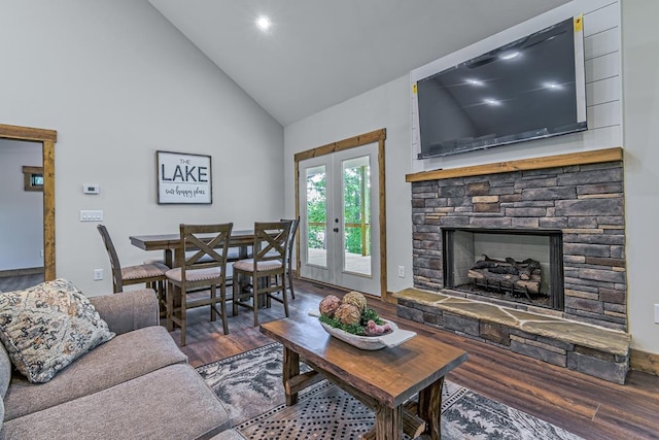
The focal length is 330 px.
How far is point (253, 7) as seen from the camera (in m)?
3.73

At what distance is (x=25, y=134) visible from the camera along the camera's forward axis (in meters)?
3.59

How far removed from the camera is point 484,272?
10.5 feet

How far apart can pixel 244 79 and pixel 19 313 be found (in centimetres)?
439

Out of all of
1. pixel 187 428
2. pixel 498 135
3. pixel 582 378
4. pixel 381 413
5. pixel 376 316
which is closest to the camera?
pixel 187 428

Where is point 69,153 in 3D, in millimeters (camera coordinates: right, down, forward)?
(-3052, -786, 3846)

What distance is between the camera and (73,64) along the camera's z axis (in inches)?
152

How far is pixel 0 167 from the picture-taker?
224 inches

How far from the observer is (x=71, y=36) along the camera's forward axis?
3842mm

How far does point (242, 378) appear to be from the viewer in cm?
219

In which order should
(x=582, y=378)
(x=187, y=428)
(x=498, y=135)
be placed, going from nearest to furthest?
(x=187, y=428) → (x=582, y=378) → (x=498, y=135)

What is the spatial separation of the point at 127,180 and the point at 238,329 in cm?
259

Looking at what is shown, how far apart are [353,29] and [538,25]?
171cm

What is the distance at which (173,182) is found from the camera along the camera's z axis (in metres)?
4.59

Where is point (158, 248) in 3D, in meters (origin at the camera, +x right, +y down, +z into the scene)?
(-1.55, 0.26, 2.97)

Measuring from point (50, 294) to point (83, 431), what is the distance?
84cm

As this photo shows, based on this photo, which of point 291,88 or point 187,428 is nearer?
point 187,428

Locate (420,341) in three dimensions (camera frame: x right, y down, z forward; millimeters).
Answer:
(452, 603, 1627)

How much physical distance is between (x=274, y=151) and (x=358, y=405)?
4.52 meters

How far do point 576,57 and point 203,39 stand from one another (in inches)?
172

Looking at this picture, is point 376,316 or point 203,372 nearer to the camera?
point 376,316

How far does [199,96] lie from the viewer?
4.80 metres

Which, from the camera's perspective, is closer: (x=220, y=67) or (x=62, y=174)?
(x=62, y=174)
